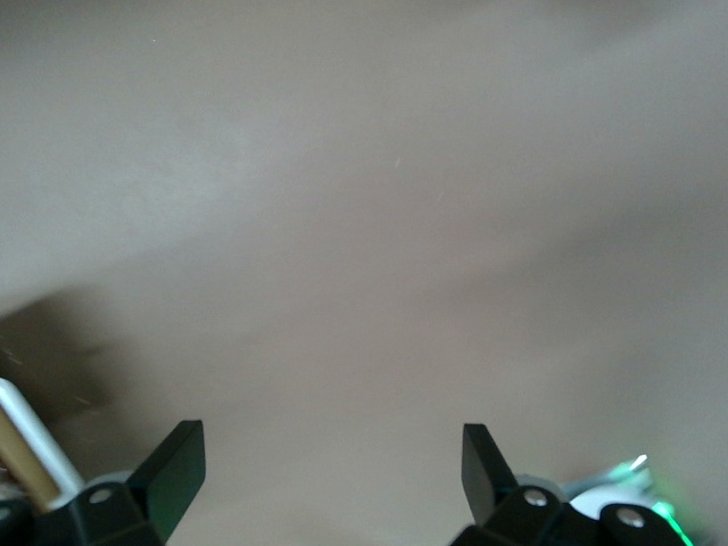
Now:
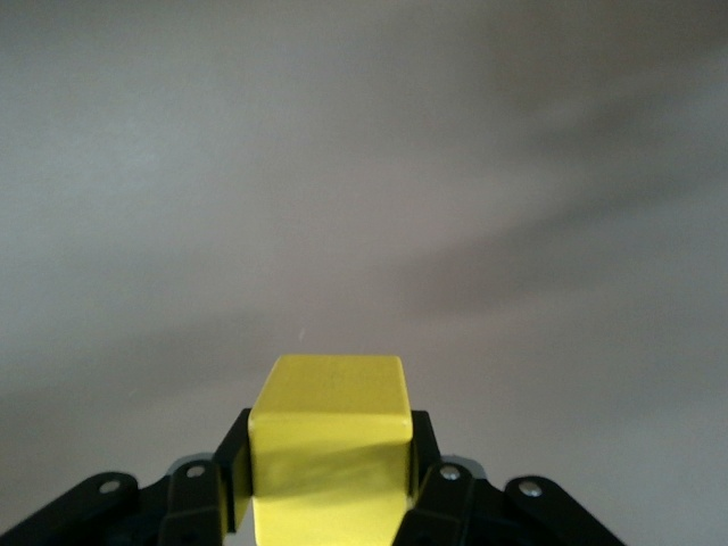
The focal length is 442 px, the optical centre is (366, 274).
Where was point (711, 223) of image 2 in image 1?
[684, 32]
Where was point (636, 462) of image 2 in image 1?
[661, 241]
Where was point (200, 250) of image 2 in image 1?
[320, 102]
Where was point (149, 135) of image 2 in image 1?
[283, 22]
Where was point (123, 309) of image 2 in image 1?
[267, 156]
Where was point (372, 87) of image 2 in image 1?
out of view
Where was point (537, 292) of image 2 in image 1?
[563, 104]
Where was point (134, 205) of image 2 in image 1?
[274, 74]
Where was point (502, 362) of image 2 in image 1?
[544, 165]
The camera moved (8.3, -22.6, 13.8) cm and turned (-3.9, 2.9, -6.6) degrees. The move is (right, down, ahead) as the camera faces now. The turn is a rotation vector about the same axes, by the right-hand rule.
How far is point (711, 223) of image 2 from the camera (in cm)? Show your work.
In image 1: (684, 32)
Lens distortion: small
With the camera's turn undone = (684, 32) rotated by (3.9, -2.9, 6.6) degrees = (689, 39)
Disparity in y = 39 - 223 = -184 px
Pixels from centre = 39 - 274 = -235 px
Depth = (focal length · move down - pixels from centre · move ahead) / disparity = (442 · (-22.6) - (-235) · 13.8) / (-184) = (-9989.2 - (-3243)) / (-184) = -6746.2 / (-184) = 36.7 cm
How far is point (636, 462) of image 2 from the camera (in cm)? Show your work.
In image 1: (661, 241)
Lens distortion: small
With the camera's turn undone = (661, 241) rotated by (3.9, -2.9, 6.6) degrees = (634, 244)
Disparity in y = 244 - 462 = -218 px
Pixels from centre = 244 - 274 = -30 px
Depth = (focal length · move down - pixels from centre · move ahead) / disparity = (442 · (-22.6) - (-30) · 13.8) / (-218) = (-9989.2 - (-414)) / (-218) = -9575.2 / (-218) = 43.9 cm
